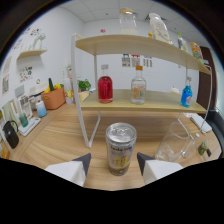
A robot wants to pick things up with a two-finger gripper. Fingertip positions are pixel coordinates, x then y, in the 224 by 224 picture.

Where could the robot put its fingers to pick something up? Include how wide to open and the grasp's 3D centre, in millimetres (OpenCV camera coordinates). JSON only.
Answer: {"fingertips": [[101, 141], [140, 144]], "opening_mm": 75, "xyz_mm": [17, 59, 159]}

